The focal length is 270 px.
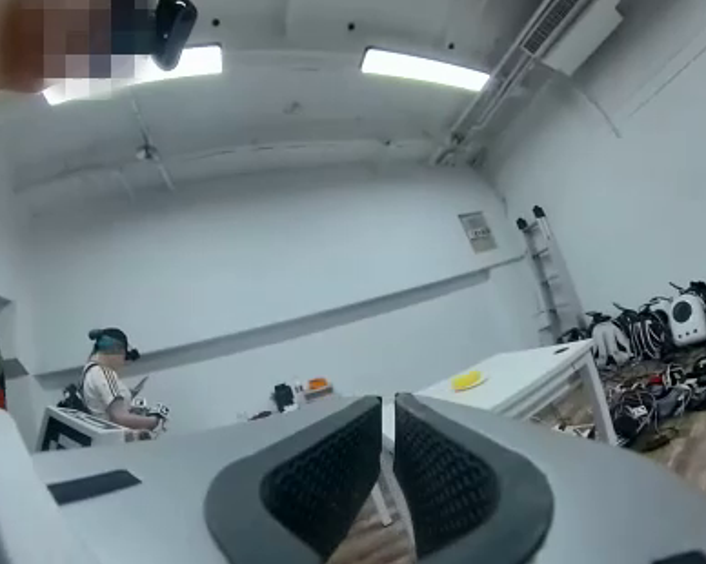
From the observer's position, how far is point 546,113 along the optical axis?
8.393 feet

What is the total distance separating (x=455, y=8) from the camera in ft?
5.601

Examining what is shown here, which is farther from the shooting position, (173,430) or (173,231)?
(173,231)

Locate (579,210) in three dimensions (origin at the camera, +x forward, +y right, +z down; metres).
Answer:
(2.567, 2.679, -0.820)

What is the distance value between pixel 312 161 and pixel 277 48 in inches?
51.22

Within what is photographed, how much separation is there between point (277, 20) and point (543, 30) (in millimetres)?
2377

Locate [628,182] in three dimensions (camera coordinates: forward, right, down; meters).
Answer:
(1.927, 2.841, -0.986)

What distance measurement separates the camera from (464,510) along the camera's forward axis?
0.215 feet

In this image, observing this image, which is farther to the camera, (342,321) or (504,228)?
(504,228)

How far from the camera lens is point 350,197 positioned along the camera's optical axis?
9.971ft

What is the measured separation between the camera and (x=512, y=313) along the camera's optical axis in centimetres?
320.9

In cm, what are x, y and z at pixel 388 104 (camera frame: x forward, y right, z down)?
(267.8, 36.3, -196.9)

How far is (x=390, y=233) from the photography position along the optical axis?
3.041 metres

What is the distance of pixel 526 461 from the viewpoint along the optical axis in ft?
0.204

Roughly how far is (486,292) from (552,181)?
5.496 feet

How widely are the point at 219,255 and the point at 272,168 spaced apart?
3.688ft

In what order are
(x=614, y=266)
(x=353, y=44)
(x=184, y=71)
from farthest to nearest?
(x=614, y=266) > (x=353, y=44) > (x=184, y=71)

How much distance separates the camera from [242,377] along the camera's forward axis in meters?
2.349

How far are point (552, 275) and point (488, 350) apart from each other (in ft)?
4.485

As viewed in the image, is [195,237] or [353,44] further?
[195,237]

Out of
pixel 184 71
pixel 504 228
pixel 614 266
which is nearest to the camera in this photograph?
pixel 184 71

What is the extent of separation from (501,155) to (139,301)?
474.7cm

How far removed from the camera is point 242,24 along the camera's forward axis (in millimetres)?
1562
